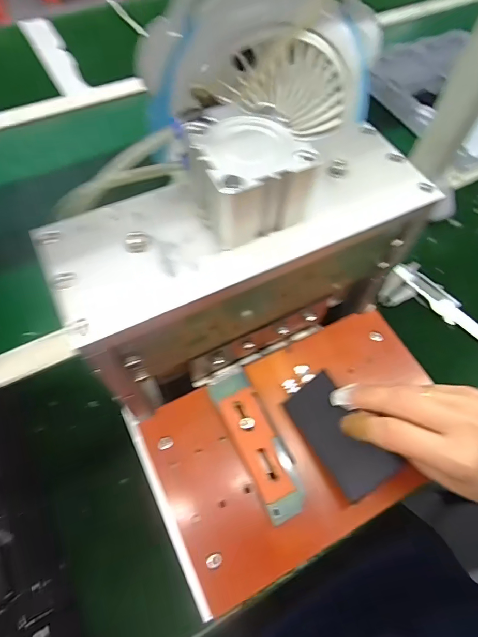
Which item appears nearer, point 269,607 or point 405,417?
point 405,417

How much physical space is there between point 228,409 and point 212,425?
0.80 inches

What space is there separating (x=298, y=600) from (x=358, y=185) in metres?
0.455

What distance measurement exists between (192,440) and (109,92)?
2.076 ft

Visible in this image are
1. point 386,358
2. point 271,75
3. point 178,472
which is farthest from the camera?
point 271,75

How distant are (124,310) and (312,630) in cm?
44.3

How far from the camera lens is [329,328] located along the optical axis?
0.340 m

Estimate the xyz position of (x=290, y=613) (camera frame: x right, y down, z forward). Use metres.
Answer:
(0.059, 0.336, 0.430)

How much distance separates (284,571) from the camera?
0.838ft

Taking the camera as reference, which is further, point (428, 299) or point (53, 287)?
point (428, 299)

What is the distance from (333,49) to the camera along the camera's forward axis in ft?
1.222

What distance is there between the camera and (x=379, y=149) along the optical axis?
24.8 cm

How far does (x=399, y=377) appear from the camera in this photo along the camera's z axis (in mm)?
309

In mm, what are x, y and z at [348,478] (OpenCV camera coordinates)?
(76, 110, 260)

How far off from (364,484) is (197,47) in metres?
0.402

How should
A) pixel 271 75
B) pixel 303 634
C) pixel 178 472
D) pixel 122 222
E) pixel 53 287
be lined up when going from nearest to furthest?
1. pixel 53 287
2. pixel 122 222
3. pixel 178 472
4. pixel 271 75
5. pixel 303 634

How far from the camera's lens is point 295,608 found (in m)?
0.433

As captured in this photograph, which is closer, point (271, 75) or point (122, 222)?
point (122, 222)

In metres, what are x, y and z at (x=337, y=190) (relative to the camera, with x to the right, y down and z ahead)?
(0.060, -0.079, 0.232)

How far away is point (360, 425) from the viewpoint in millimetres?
251

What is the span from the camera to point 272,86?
1.253 feet

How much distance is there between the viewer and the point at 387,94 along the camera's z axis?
63.5cm

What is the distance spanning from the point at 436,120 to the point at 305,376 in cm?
38.8
